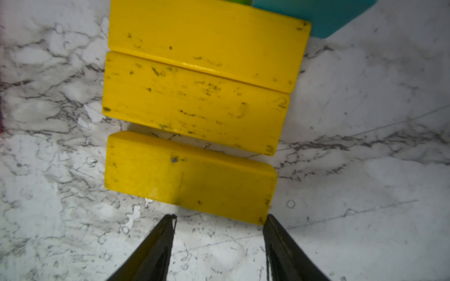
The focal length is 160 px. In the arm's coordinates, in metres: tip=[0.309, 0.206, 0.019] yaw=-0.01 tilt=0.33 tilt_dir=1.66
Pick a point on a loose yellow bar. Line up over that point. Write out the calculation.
Loose yellow bar: at (190, 177)
Spot straight below the gripper: (221, 217)
Error right in the image ≈ -0.017 m
Error up in the image ≈ 0.032 m
Image right, in the arm's axes = (cos(yaw), sin(yaw)) = (cos(-0.01), sin(-0.01)) = (1.000, -0.010)
Image up, in the arm's axes = (-sin(yaw), cos(yaw)) = (0.010, 1.000)
Move = error right × image right + error up × image up = -0.017 × (1.000, -0.010) + 0.032 × (0.010, 1.000) = (-0.017, 0.032) m
New position = tip + move = (0.309, 0.206) + (-0.017, 0.032) = (0.292, 0.238) m
Length of the move = √((-0.017)² + 0.032²) = 0.036 m
Lined up already (within 0.02 m)? 0.036 ≥ 0.02, so no
